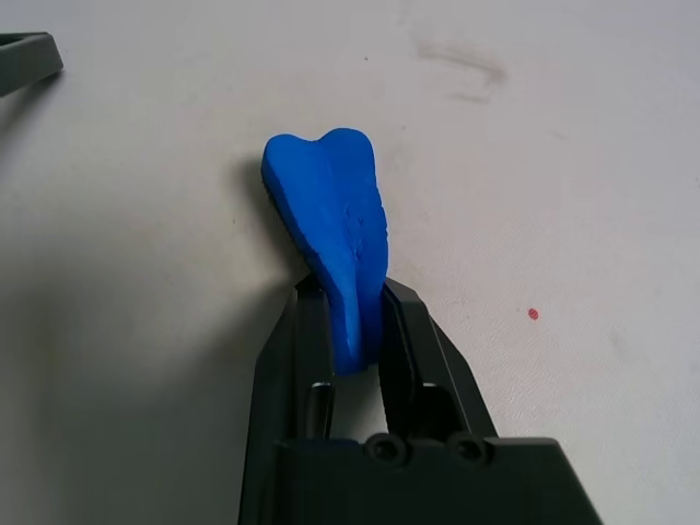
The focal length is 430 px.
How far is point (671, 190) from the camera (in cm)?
17.6
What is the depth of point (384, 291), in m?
0.122
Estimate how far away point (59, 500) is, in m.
0.122
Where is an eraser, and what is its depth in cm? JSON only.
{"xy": [335, 230], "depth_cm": 12.5}
